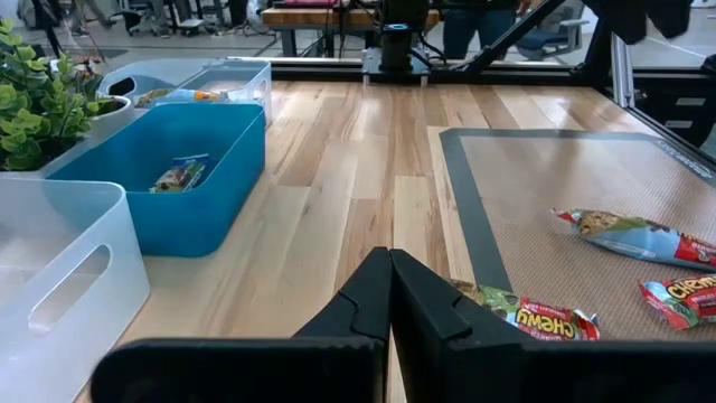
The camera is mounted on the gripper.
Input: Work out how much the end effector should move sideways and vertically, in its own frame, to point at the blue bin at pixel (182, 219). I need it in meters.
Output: left: 0.148 m; down: 0.050 m
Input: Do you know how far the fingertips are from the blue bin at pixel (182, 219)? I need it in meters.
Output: about 0.224 m
